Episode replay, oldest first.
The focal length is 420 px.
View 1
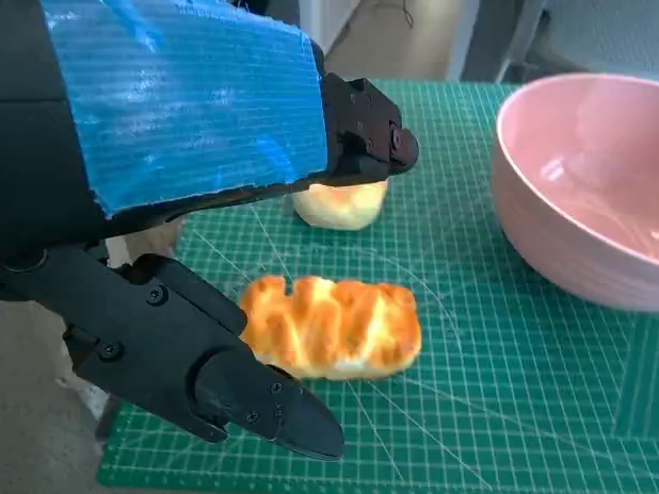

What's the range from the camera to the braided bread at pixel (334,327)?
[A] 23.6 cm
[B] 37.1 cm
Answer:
[A]
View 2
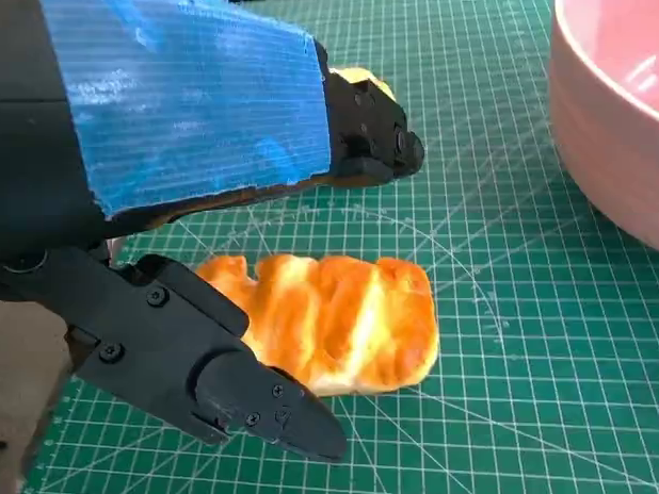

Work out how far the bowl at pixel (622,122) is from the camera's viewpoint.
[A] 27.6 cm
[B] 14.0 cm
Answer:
[B]
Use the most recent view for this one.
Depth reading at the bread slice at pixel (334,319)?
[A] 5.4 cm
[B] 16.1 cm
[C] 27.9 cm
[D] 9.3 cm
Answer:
[B]
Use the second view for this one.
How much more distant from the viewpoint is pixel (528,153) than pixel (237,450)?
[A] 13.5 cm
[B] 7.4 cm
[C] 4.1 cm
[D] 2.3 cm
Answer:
[B]
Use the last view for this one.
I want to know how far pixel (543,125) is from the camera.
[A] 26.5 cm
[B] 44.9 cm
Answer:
[A]
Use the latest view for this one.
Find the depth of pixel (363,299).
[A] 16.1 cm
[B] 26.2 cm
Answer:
[A]
